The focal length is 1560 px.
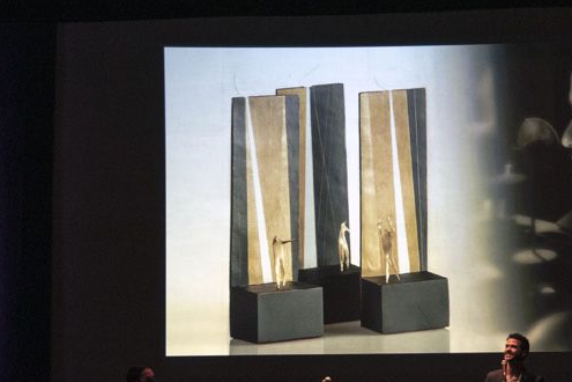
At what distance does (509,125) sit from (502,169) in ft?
1.05

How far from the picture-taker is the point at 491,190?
11.1 metres

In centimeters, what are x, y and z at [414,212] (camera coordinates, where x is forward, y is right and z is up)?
(1111, 92, -15)

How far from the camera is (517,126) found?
1113 cm

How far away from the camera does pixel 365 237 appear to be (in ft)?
36.4

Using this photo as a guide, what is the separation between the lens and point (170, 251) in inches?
447

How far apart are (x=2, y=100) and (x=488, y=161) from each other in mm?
3575

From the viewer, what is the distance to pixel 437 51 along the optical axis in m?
11.3

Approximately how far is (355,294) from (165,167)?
1.66 m

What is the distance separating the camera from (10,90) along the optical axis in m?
11.6

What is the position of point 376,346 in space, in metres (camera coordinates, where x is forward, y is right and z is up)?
(11.11, 0.64, -1.11)

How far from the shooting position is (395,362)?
443 inches

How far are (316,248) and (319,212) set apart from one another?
26 centimetres

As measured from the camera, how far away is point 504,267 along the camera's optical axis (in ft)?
36.2

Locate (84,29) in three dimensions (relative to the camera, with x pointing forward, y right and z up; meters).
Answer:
(11.63, -1.49, 1.19)

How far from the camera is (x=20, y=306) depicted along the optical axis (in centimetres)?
1143

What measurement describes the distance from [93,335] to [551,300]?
334cm

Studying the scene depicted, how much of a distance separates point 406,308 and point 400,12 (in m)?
2.10
